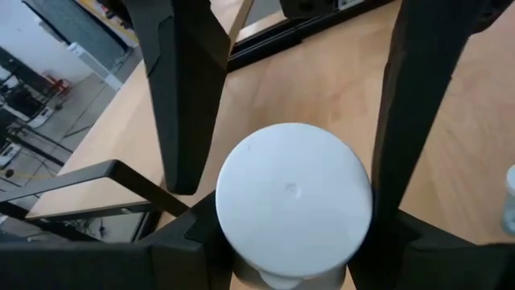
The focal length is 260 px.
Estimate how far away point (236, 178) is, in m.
0.065
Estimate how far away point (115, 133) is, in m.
0.263
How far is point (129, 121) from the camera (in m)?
0.263
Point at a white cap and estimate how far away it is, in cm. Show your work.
Position in the image: (294, 192)
Edges: (262, 129), (325, 272)
Apparent span = sqrt((325 - 262)^2 + (272 - 129)^2) = 156 px
Physical span: about 3.8 cm
Depth = focal length * physical span / apparent span = 260 * 3.8 / 156 = 6.3 cm
